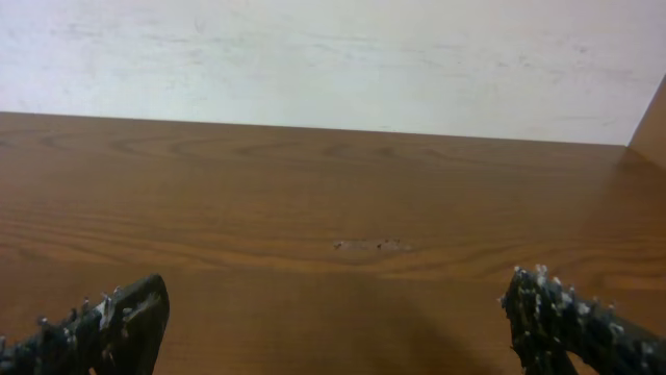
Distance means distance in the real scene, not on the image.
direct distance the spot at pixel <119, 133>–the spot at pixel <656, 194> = 82.5 cm
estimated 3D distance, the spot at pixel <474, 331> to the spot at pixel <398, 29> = 44.7 cm
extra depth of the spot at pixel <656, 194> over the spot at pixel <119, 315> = 40.4 cm
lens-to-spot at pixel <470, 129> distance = 61.4 cm
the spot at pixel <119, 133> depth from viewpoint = 55.7 cm
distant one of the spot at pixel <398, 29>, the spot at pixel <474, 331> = the spot at pixel <398, 29>
